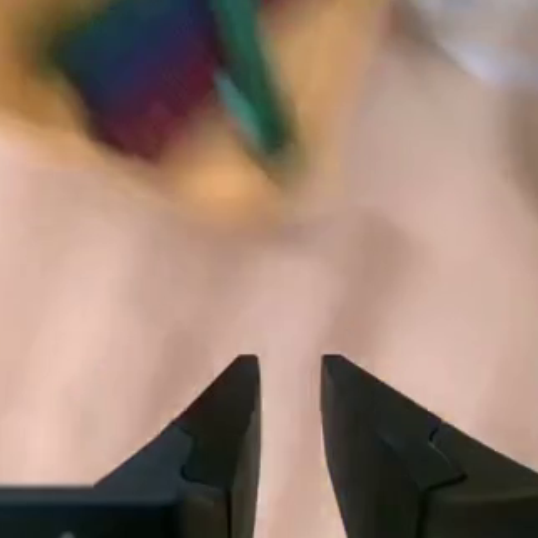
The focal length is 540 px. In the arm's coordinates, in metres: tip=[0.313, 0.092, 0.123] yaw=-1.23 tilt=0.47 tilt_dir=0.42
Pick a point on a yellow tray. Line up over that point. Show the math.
Yellow tray: pixel (157, 84)
Going straight down, the gripper lands at: (281, 367)
Offset right in the image ≈ -0.050 m
Offset up in the image ≈ 0.114 m
Image right, in the arm's axes = (cos(yaw), sin(yaw)) = (cos(-1.23), sin(-1.23)) = (0.334, -0.942)
Image up, in the arm's axes = (-sin(yaw), cos(yaw)) = (0.942, 0.334)
Move = offset right × image right + offset up × image up = -0.050 × (0.334, -0.942) + 0.114 × (0.942, 0.334) = (0.091, 0.085) m
Target = tip + move = (0.313, 0.092) + (0.091, 0.085) = (0.404, 0.177) m
Distance to move = √(0.091² + 0.085²) = 0.125 m
Lined up already (within 0.02 m)? 0.125 ≥ 0.02, so no
